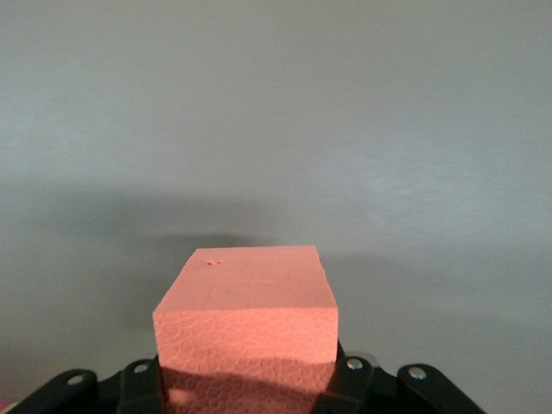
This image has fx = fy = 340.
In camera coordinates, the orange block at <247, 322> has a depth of 4.1 in.
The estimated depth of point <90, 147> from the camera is 9.4 in.
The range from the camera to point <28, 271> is 9.5 in.
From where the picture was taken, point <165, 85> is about 9.3 in away.
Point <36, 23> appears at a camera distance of 9.3 in.
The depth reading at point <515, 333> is 9.5 in.
